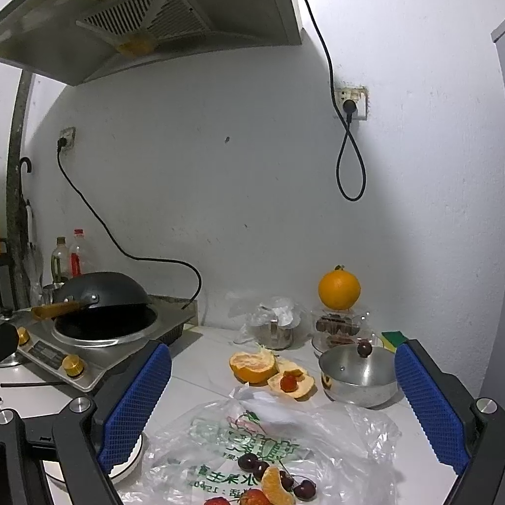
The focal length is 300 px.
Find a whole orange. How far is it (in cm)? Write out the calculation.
Pixel: (340, 288)
Endpoints: (322, 277), (355, 302)
Span in pixels = √((355 − 322)² + (302 − 277)²) = 41 px
True span ≈ 9.1 cm
Depth = focal length × true span / span in pixels = 300 × 9.1 / 41 = 66.6 cm
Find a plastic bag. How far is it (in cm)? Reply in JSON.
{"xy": [340, 446], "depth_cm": 31.9}
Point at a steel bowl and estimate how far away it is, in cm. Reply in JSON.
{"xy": [342, 377], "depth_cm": 52.2}
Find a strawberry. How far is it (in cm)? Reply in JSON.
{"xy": [252, 502], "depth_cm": 26.4}
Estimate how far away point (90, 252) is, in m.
0.867
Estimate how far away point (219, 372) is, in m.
0.612
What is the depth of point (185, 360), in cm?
65.1
